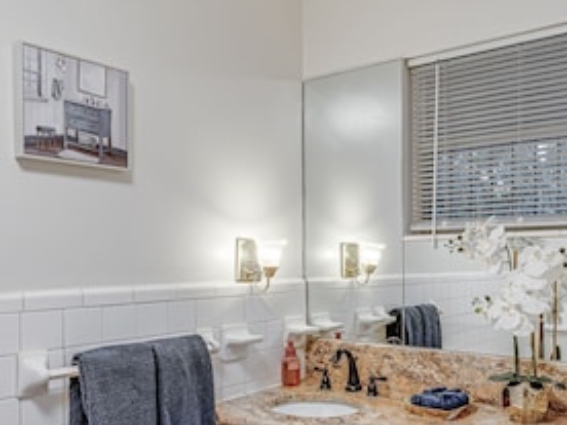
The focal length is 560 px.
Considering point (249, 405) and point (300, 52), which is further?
point (300, 52)

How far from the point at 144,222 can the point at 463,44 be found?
1259 mm

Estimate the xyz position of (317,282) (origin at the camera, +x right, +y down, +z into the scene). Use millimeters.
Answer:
(155, 299, 2387)

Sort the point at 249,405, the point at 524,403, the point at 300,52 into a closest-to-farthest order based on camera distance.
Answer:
the point at 524,403 < the point at 249,405 < the point at 300,52

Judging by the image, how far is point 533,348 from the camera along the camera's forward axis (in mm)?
1681

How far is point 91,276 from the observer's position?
1794 millimetres

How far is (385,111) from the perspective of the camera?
7.42 ft

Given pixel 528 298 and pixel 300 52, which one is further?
pixel 300 52

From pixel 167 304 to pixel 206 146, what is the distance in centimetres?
57

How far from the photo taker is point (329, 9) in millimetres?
2445

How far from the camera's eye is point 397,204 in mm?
2223

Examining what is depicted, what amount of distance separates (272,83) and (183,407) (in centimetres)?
130

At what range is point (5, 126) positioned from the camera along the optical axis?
168 cm

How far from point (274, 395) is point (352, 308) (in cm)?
46

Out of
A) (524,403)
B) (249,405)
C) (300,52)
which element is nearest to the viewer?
(524,403)

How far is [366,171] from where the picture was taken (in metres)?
2.32

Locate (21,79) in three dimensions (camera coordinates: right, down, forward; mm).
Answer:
(-659, -339, 1680)

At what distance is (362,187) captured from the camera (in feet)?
7.62

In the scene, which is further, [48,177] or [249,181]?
[249,181]

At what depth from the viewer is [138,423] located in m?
1.67

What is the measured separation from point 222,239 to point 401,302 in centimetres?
72

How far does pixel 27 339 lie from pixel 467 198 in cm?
146

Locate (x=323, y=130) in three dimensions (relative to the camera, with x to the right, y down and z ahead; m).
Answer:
(0.19, -0.34, 2.44)
